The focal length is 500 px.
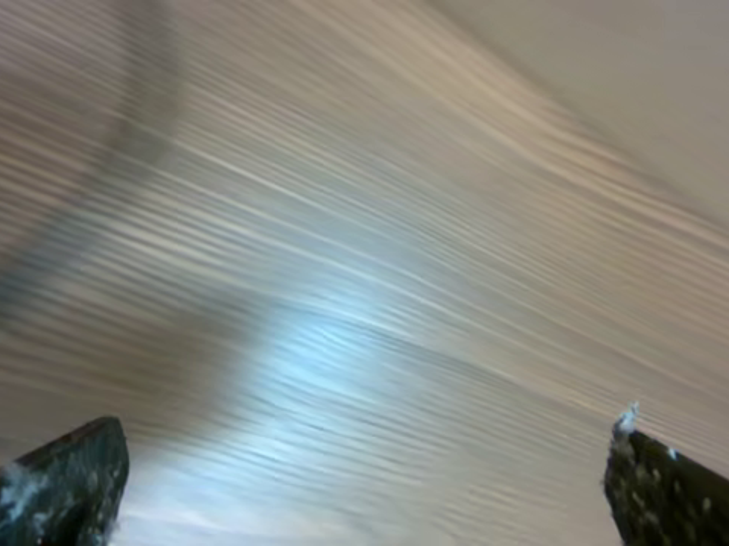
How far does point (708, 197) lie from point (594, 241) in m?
0.105

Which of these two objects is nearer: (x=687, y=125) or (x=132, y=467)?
(x=132, y=467)

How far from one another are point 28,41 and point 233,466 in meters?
0.185

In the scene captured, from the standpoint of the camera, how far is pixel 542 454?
0.287m

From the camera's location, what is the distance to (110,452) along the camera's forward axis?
0.295 feet

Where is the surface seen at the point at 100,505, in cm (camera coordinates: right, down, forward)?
(-4.6, 4.1, 8.6)

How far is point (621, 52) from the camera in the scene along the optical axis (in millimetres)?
248

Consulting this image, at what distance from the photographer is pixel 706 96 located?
0.841ft

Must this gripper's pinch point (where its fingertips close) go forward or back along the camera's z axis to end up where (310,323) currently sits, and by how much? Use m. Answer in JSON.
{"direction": "forward", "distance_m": 0.134}

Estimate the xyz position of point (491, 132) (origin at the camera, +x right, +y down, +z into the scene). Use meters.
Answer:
(0.073, -0.080, 0.281)

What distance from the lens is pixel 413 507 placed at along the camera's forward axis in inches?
9.79

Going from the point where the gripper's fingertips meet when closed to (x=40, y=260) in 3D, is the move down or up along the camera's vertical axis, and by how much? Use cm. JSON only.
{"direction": "up", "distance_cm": 3.9}

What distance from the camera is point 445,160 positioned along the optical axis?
26.6cm

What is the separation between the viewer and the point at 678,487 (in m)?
0.074

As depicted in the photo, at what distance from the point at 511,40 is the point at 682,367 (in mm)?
261

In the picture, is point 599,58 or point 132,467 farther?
point 599,58

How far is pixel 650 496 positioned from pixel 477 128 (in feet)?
0.756

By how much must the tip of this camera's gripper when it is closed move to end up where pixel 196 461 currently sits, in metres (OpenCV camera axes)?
(-0.070, 0.045, 0.110)

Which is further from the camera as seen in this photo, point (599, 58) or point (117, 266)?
point (599, 58)

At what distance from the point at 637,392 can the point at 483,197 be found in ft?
0.577

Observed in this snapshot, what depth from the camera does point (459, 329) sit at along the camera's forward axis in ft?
0.870

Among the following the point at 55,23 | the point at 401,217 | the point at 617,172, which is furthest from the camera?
the point at 617,172

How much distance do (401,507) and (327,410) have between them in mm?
66

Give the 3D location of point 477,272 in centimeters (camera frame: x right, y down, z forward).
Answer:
(6.3, 0.0, 27.3)

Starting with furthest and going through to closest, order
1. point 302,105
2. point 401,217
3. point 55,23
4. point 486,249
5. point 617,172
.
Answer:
point 617,172 > point 486,249 > point 401,217 > point 302,105 > point 55,23

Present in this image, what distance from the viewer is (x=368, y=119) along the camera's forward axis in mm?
247

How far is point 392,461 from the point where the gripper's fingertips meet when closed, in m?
0.161
